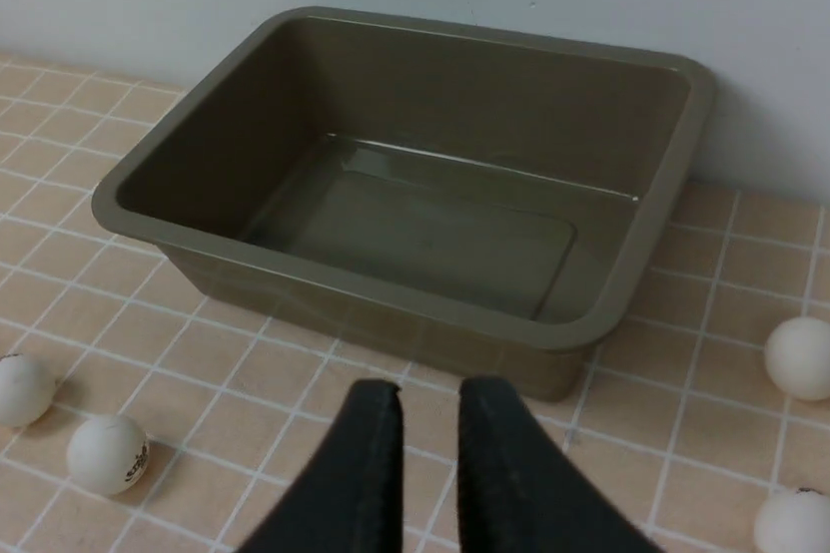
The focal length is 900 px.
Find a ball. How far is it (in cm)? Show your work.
Location: (806, 346)
Opposite edges: (809, 317), (809, 400)
Span in pixels = 400 - 317 = 83 px
Actual span ≈ 4.0 cm
Depth = focal length * actual span / span in pixels = 900 * 4.0 / 83 = 43.4 cm
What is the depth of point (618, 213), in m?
0.571
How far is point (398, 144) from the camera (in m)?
0.646
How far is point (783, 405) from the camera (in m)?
0.457
